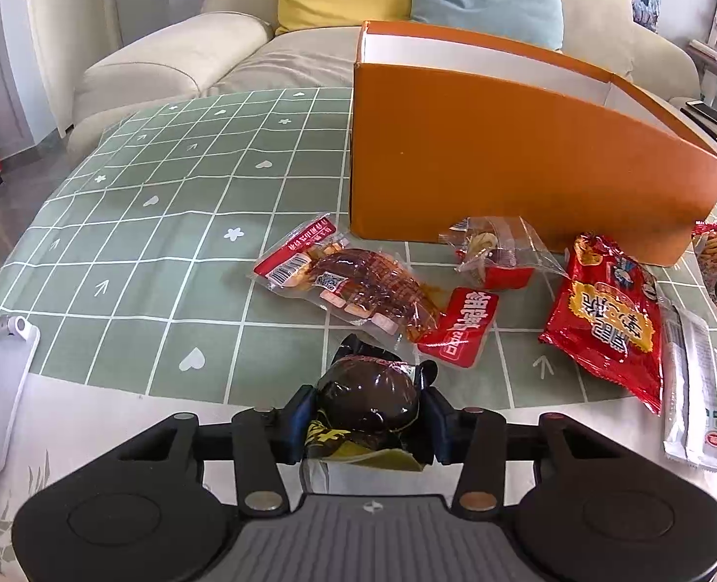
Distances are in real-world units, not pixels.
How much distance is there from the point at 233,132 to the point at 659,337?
0.42 m

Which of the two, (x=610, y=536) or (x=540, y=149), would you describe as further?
(x=540, y=149)

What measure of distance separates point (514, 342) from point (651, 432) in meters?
0.10

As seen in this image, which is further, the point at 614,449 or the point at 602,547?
the point at 614,449

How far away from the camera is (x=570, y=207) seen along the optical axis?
0.20 meters

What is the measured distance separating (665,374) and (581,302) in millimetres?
83

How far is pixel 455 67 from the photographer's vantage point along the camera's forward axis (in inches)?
12.60

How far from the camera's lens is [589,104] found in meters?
0.15

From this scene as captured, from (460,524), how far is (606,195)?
228 millimetres

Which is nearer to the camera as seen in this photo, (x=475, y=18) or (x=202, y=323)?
(x=202, y=323)

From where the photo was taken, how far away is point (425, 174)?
199 mm

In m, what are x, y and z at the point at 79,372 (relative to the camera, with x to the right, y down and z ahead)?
(-0.167, 0.046, 0.167)

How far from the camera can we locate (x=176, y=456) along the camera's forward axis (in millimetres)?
70

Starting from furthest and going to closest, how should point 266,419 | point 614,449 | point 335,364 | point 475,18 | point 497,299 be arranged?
point 475,18 → point 497,299 → point 335,364 → point 266,419 → point 614,449

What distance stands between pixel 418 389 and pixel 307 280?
10.0 cm

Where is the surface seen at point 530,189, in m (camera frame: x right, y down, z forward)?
(0.103, -0.063, 0.198)

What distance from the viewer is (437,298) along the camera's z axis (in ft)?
0.68

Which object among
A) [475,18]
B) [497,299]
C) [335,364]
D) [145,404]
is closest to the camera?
[335,364]

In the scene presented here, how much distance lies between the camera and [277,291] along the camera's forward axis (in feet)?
0.67

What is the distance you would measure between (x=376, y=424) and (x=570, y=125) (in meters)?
0.18

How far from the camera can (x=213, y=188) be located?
0.28 meters

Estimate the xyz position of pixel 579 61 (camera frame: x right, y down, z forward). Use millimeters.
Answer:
(238, -258, 289)

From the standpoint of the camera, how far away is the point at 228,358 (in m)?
0.18
